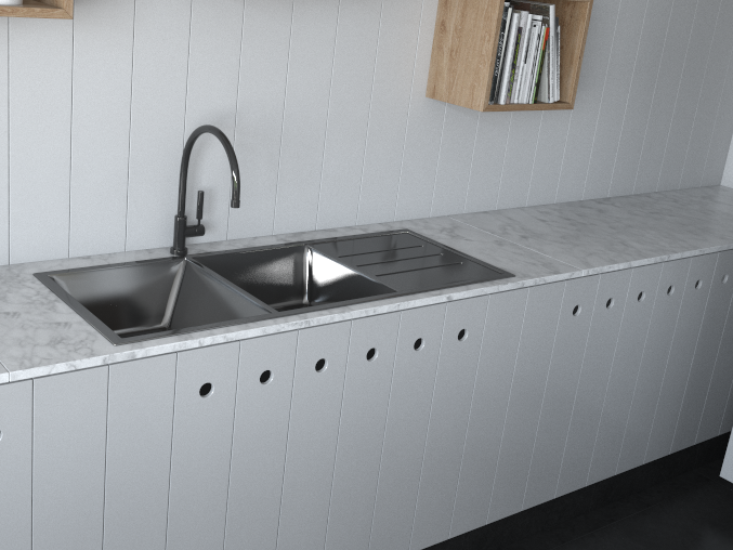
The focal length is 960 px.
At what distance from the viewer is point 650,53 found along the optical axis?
3.56 meters

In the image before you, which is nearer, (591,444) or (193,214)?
(193,214)

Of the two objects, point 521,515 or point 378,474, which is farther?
point 521,515

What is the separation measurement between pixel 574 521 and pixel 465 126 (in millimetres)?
1330

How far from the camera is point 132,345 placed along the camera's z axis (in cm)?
190

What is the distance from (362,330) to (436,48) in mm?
1030

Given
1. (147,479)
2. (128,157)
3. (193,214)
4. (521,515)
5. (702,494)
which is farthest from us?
(702,494)

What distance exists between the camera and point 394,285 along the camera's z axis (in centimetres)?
244

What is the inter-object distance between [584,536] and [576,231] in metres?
0.97

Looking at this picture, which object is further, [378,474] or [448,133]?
[448,133]

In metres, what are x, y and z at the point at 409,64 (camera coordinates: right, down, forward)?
(0.13, -0.63, 2.85)

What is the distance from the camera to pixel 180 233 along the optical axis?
8.05 feet

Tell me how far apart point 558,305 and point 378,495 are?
0.74 metres

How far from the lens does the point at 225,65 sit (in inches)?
96.7

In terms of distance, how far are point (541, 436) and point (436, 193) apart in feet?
2.72

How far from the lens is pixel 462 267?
2.64 meters

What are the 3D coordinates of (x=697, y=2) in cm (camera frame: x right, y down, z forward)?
(123, -102, 364)

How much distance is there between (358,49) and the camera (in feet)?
8.89

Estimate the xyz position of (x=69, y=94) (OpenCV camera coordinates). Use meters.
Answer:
(-0.70, -0.42, 2.21)

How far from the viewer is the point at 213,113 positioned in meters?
2.48

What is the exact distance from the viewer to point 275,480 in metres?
2.25

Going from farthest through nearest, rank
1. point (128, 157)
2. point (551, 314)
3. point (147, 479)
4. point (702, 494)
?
point (702, 494), point (551, 314), point (128, 157), point (147, 479)

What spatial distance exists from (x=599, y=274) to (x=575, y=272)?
0.12 metres
